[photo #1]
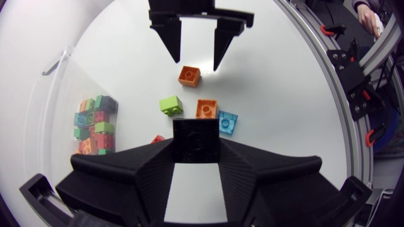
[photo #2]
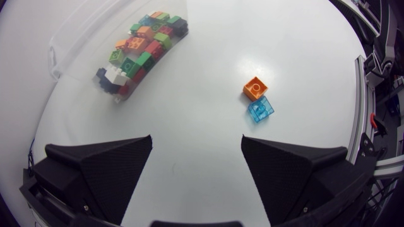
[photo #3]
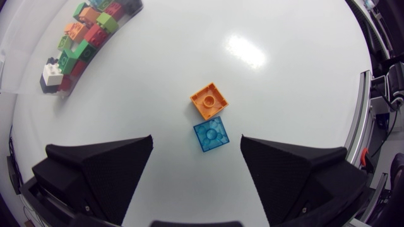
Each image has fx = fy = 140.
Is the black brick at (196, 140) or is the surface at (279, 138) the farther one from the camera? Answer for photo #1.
The surface at (279, 138)

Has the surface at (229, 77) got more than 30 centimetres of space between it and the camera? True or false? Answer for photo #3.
False

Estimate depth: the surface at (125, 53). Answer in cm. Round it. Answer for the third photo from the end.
38 centimetres

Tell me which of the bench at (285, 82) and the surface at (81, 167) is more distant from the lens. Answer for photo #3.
The bench at (285, 82)

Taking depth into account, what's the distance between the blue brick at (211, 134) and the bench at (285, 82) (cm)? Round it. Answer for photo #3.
13 centimetres

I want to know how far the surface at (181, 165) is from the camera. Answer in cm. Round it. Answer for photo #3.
17 centimetres

